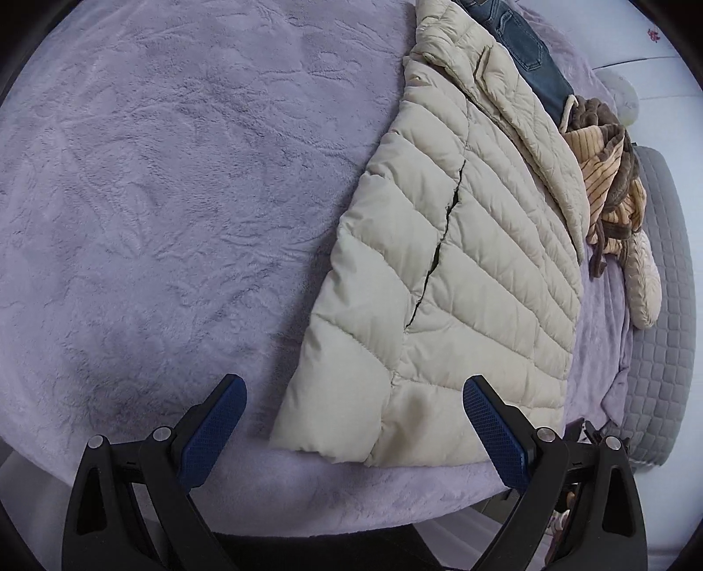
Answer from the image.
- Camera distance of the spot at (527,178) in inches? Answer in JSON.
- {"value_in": 8.8}
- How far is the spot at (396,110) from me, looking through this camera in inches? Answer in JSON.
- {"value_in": 6.6}
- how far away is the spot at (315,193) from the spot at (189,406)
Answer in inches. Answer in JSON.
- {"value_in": 4.9}
